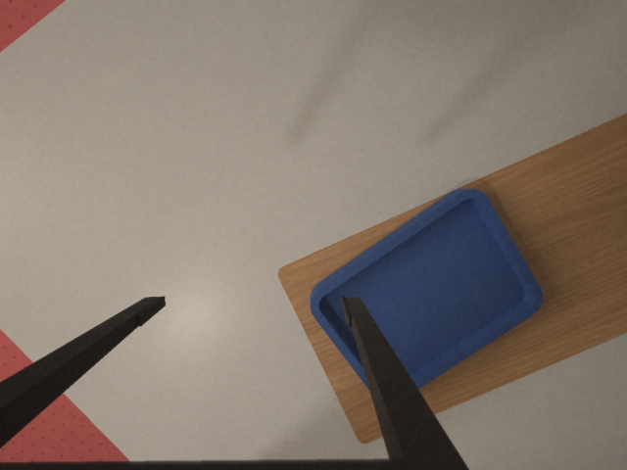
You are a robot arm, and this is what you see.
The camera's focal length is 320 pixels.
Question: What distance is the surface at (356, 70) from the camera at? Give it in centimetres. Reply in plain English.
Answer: The surface at (356, 70) sits about 26.5 centimetres away.

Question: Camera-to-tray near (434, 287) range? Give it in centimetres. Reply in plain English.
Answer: It's 29.9 centimetres away.

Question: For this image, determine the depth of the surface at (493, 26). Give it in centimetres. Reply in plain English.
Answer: That's 26.4 centimetres.

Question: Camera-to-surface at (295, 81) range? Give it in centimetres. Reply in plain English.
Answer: 26.4 centimetres.

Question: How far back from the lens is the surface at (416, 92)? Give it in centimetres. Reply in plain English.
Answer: It's roughly 27.1 centimetres from the lens.

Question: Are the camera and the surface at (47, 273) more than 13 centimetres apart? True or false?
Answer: true

